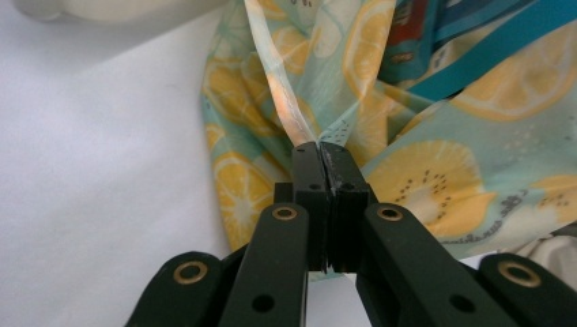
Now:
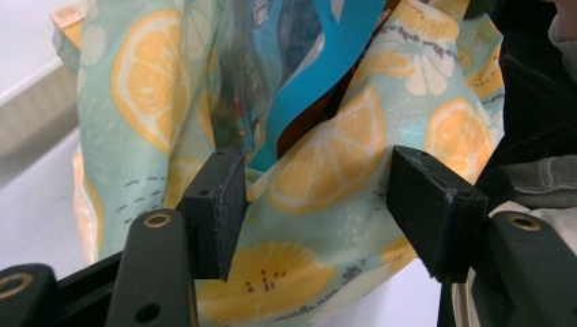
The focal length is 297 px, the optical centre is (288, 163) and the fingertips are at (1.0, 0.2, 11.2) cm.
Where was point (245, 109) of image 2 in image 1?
[430, 29]
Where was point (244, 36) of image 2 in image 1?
out of view
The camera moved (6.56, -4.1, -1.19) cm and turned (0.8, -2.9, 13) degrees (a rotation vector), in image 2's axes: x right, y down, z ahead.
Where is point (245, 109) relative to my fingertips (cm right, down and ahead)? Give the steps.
In image 1: (430, 29)
Lens distortion: small
Corrected for the turn = (430, 29) rotated by (-0.8, 2.9, -13) degrees = (413, 0)
Disparity in x = 413 − 245 = 168 px
Pixels from centre = 413 − 288 = 125 px
Depth = (focal length × move right − pixels from centre × move ahead) ÷ disparity = (297 × 6.56 − 125 × (-1.19)) ÷ 168 = (1948.32 − (-148.75)) ÷ 168 = 2097.07 ÷ 168 = 12.5 cm
Right of the camera = (x − centre x) × depth ÷ focal length = (245 − 288) × 12.5 ÷ 297 = -1.8 cm
Down from the camera = (y − centre y) × depth ÷ focal length = (109 − 163) × 12.5 ÷ 297 = -2.3 cm
Offset = (right, down, depth) − fingertips = (-1.8, -2.3, 12.5) − (1.0, 0.2, 11.2) = (-2.8, -2.5, 1.3) cm
Would the fingertips close on that exact spot? no
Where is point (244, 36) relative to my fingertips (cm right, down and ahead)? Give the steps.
In image 1: out of view, so can't triangulate
Estimated depth ≈ 11.5 cm
Right of the camera = (x − centre x) × depth ÷ focal length = (244 − 288) × 11.5 ÷ 297 = -1.7 cm
Down from the camera = (y − centre y) × depth ÷ focal length = (36 − 163) × 11.5 ÷ 297 = -4.9 cm
Offset = (right, down, depth) − fingertips = (-1.7, -4.9, 11.5) − (1.0, 0.2, 11.2) = (-2.7, -5.1, 0.3) cm
Would the fingertips close on that exact spot? no
